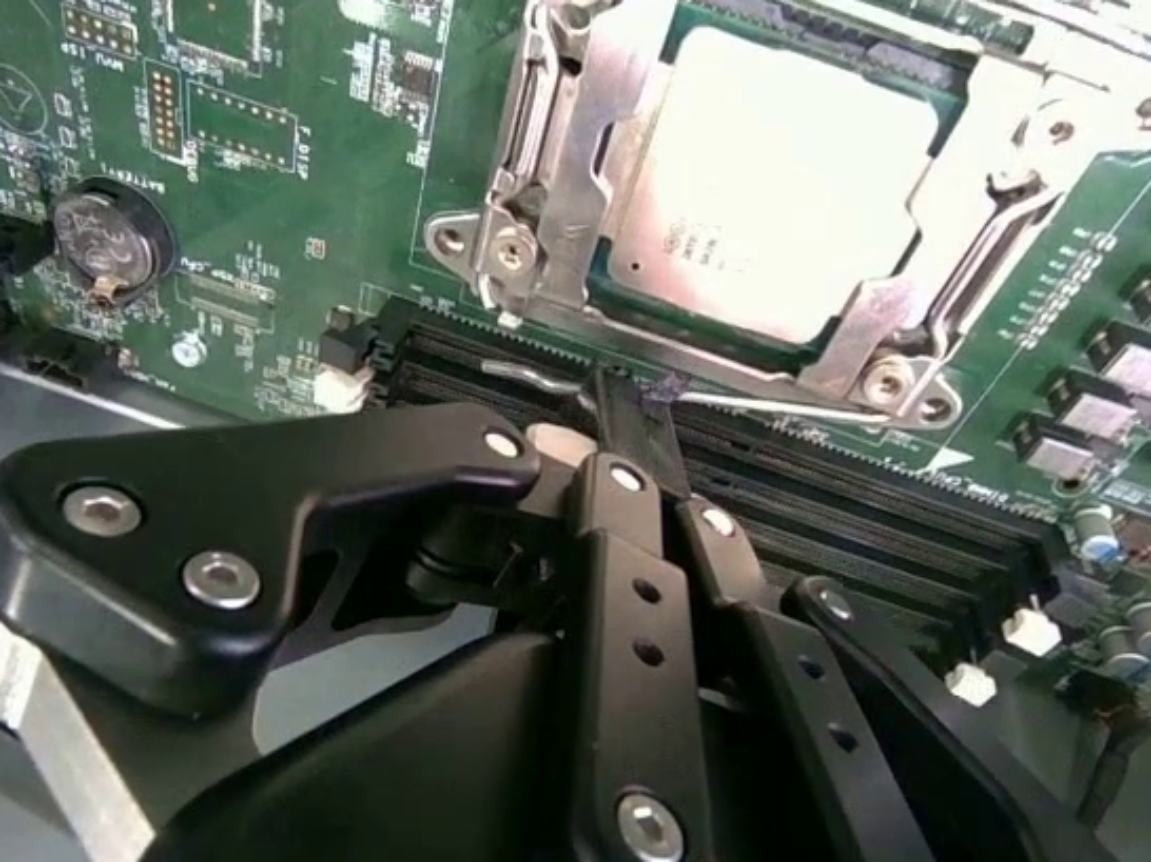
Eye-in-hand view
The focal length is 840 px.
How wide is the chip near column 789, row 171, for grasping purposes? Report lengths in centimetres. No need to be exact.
Approx. 4 centimetres
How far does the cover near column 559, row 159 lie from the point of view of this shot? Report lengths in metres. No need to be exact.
Approx. 0.13 metres
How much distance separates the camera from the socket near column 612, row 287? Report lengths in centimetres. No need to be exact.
Approx. 15 centimetres
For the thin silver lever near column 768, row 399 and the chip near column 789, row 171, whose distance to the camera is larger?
The thin silver lever
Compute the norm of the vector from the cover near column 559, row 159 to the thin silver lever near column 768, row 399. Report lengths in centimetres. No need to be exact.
Approx. 6 centimetres
